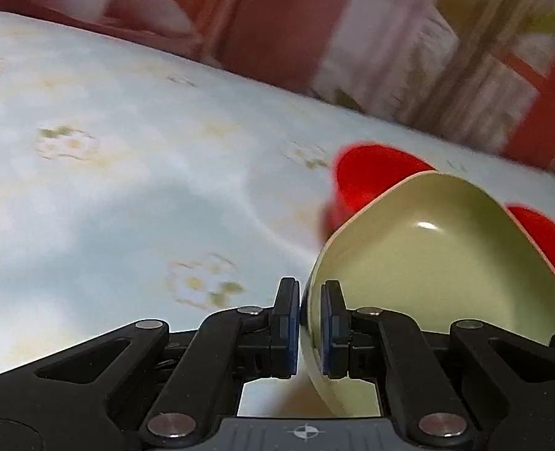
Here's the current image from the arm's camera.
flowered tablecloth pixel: column 8, row 195
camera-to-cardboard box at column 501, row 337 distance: can't see any cardboard box
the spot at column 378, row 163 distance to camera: 32.5cm
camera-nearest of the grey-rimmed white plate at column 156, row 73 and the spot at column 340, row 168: not in view
